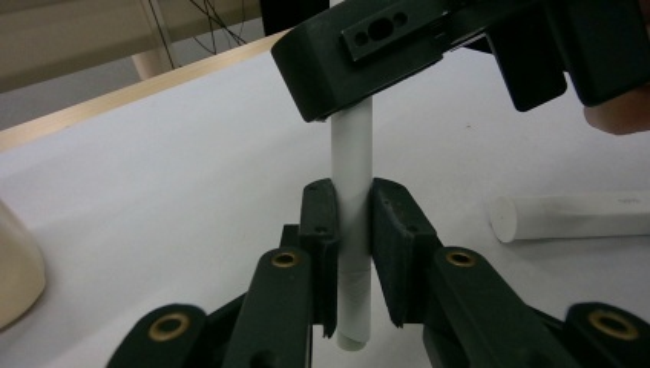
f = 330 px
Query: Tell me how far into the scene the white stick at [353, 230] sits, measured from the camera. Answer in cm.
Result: around 9.5 centimetres
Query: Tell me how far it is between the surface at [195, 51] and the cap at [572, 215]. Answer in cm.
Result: around 212.7 centimetres
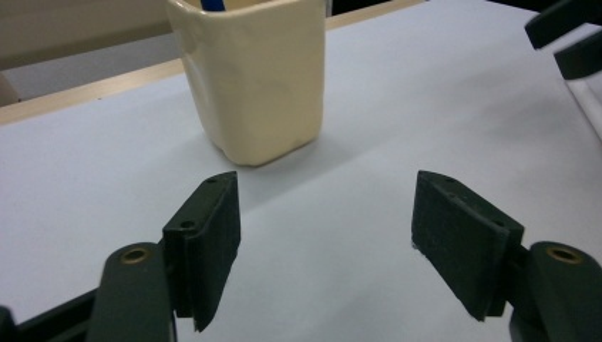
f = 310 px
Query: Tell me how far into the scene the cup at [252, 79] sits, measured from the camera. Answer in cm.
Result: around 18.1 centimetres
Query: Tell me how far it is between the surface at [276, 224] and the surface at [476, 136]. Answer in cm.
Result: around 18.5 centimetres
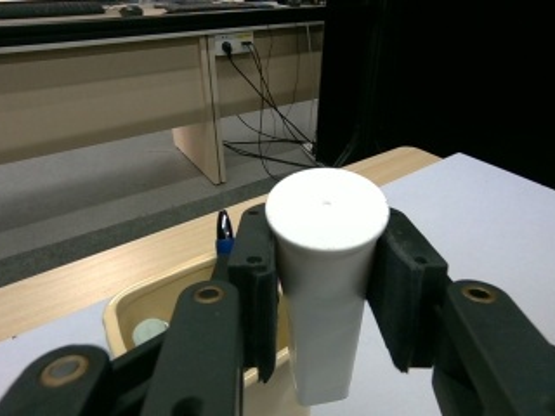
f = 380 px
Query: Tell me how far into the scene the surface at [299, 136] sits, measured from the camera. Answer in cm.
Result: around 217.3 centimetres
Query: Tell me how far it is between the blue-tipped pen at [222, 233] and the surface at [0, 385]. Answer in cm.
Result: around 21.2 centimetres
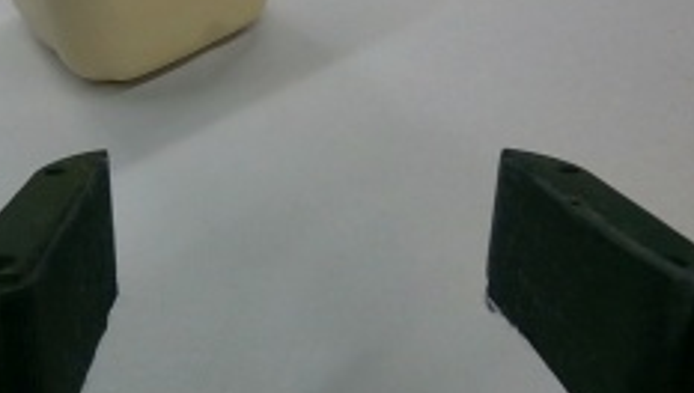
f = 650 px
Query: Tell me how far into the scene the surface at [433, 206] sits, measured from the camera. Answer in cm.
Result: around 19.4 centimetres
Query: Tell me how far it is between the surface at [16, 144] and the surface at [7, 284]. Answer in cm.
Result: around 15.8 centimetres
